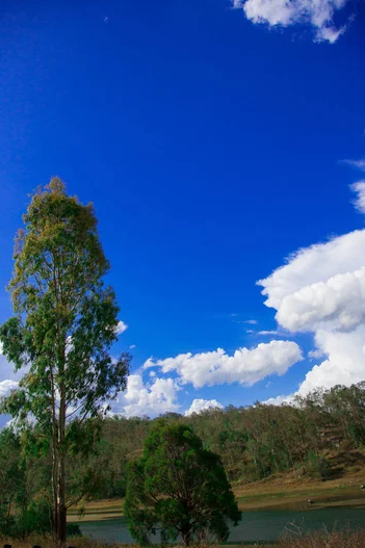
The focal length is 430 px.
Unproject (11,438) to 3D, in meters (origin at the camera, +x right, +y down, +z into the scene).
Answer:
(-10.18, 9.80, 25.67)

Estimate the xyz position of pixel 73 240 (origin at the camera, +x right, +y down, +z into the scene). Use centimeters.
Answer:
(-456, -139, 1798)

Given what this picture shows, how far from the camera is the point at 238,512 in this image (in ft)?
71.6

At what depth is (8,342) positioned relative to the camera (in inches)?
669

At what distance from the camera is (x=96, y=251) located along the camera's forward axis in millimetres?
18378

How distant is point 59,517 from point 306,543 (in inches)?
382

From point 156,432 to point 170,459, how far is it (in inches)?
73.8

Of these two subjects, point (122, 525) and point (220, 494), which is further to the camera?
point (122, 525)

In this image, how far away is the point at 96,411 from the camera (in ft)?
57.2

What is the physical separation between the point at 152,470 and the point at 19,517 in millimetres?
9735

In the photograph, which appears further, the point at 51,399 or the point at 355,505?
the point at 355,505

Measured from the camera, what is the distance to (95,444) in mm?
19819

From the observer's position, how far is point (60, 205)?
18.4 meters

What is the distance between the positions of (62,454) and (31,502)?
5.62m

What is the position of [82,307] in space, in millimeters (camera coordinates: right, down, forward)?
(-4124, 1375, 17780)

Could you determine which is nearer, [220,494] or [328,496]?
[220,494]

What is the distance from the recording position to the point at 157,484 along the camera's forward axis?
21326 mm

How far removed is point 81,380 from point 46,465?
2823 cm

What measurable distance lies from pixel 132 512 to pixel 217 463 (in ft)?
16.4

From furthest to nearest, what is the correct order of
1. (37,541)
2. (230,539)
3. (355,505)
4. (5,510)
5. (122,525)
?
(122,525) > (355,505) > (230,539) > (5,510) > (37,541)

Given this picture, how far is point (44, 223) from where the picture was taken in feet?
59.8

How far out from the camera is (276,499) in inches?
2761

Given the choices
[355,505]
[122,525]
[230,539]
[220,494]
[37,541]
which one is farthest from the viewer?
[122,525]
